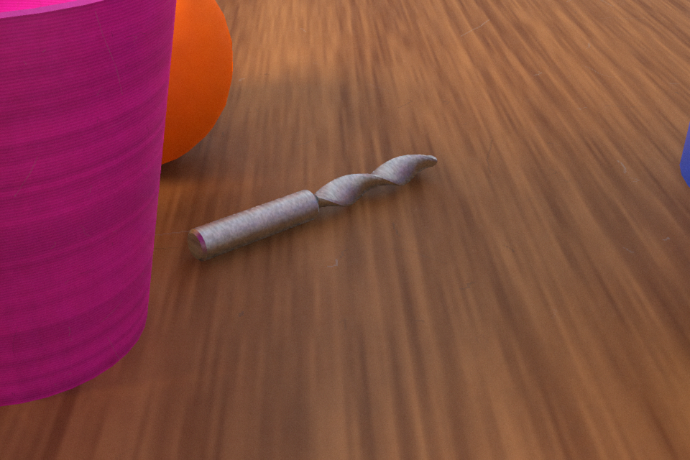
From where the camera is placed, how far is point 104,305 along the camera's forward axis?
0.569 ft

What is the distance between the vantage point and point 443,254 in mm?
229

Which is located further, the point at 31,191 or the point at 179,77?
the point at 179,77

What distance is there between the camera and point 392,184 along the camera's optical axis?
0.26m

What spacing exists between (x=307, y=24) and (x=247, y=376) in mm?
256

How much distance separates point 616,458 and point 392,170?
0.12m

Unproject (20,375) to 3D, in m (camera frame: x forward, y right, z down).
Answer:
(0.170, -0.062, 0.028)

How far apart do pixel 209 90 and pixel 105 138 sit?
0.10m

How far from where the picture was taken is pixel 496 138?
297 millimetres

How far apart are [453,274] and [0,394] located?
108 mm

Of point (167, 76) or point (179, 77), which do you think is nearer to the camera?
point (167, 76)

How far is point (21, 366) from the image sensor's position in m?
0.17

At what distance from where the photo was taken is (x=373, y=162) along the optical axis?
0.908 ft

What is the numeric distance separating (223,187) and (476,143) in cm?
8.8

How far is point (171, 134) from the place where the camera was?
243 mm

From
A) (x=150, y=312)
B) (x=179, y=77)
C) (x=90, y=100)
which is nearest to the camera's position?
(x=90, y=100)

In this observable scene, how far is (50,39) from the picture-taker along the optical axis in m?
0.14

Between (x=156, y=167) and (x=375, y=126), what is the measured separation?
0.451 feet

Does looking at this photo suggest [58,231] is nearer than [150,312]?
Yes

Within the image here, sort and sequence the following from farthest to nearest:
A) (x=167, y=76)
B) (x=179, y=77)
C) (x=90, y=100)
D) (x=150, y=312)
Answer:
(x=179, y=77)
(x=150, y=312)
(x=167, y=76)
(x=90, y=100)

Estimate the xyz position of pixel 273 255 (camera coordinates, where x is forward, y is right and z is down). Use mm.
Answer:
(226, -18, 7)

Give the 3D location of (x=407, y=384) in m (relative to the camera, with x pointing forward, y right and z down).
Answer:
(0.183, 0.013, 0.032)

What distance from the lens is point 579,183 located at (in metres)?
0.27
